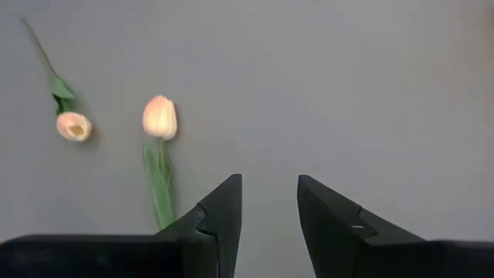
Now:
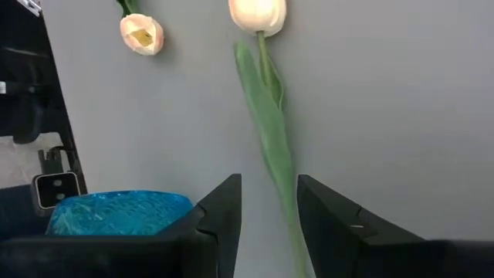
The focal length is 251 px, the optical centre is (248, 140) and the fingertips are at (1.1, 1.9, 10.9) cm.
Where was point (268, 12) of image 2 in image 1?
[166, 127]
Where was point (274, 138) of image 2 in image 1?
[162, 202]
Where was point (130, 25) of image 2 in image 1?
[69, 121]
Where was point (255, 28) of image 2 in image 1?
[157, 136]
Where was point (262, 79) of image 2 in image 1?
[159, 166]
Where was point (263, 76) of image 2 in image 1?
[160, 165]
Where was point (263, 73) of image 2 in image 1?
[160, 163]
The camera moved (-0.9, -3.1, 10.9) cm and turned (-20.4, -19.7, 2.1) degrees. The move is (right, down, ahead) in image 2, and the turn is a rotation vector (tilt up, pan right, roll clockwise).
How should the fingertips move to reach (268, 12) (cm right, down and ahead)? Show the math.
Match in image 1: (166, 127)
Lens distortion: small
Without the rotation = (166, 127) rotated by (20.4, 19.7, -2.1) degrees = (251, 36)
Shift in y = 36 - 12 = 24 px
Pixels from centre = 36 - 140 = -104 px
Depth = (focal length * move down - pixels from centre * move ahead) / shift = (251 * (-3.1) - (-104) * 10.9) / 24 = (-778.1 - (-1133.6)) / 24 = 355.5 / 24 = 14.8 cm
Right of the camera = (x - centre x) * depth / focal length = (268 - 248) * 14.8 / 251 = 1.2 cm
Down from the camera = (y - centre y) * depth / focal length = (12 - 140) * 14.8 / 251 = -7.5 cm
Offset = (right, down, depth) - fingertips = (1.2, -7.5, 14.8) - (1.1, 1.9, 10.9) = (0.1, -9.4, 3.9) cm
Would the fingertips close on that exact spot? no
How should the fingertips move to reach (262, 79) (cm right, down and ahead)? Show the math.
Match in image 1: (159, 166)
Lens distortion: small, but the point shifts too little to triangulate reliably
Depth by eye: about 15.7 cm
Right of the camera = (x - centre x) * depth / focal length = (262 - 248) * 15.7 / 251 = 0.9 cm
Down from the camera = (y - centre y) * depth / focal length = (79 - 140) * 15.7 / 251 = -3.8 cm
Offset = (right, down, depth) - fingertips = (0.9, -3.8, 15.7) - (1.1, 1.9, 10.9) = (-0.2, -5.7, 4.8) cm
Would the fingertips close on that exact spot? no
